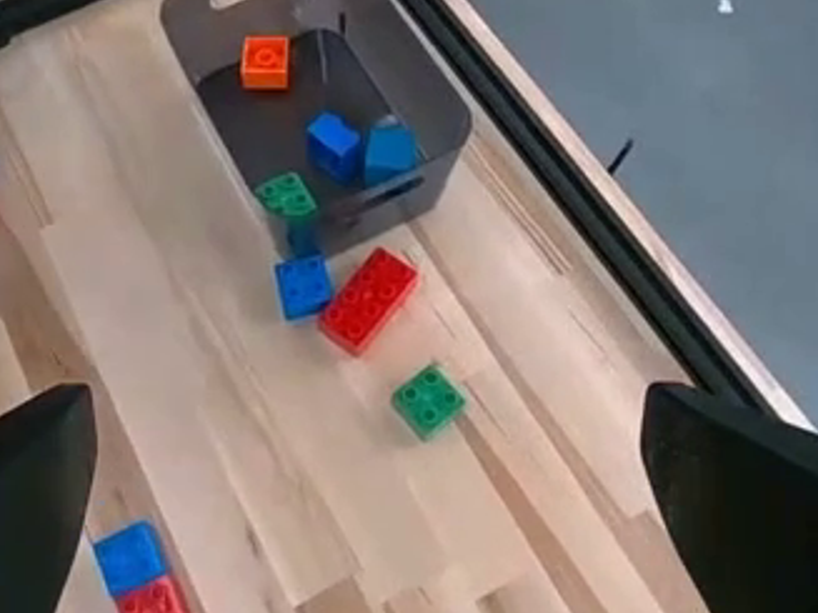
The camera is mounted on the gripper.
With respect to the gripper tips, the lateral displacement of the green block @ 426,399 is 6 cm right.
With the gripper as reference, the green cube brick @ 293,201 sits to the left.
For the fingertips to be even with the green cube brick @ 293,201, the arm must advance 43 cm.
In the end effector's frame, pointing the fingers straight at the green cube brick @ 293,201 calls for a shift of 2 cm left and 9 cm down.
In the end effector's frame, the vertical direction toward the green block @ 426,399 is down.
